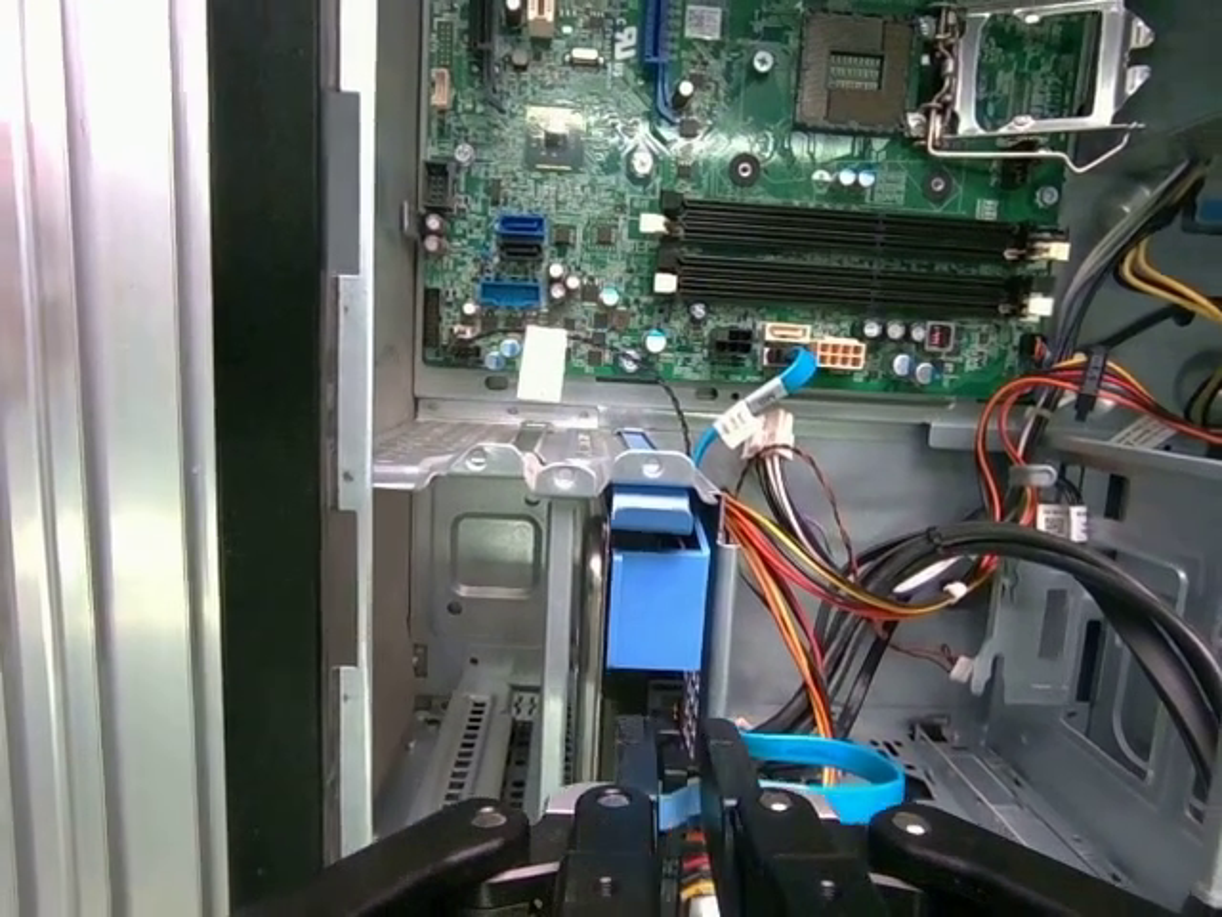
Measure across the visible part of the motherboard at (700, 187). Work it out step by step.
True span ≈ 24.2 cm
Edge pixels: (423, 175), (1058, 204)
Apparent span = √((1058 - 423)² + (204 - 175)²) = 636 px
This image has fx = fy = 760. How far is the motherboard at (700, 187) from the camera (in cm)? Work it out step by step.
Depth = focal length · true span / apparent span = 760 · 24.2 / 636 = 28.9 cm
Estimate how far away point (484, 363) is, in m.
0.291
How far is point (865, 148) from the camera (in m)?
0.284
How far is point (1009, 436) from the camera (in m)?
0.297
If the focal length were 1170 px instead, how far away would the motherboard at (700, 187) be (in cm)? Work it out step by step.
Depth = focal length · true span / apparent span = 1170 · 24.2 / 636 = 44.5 cm
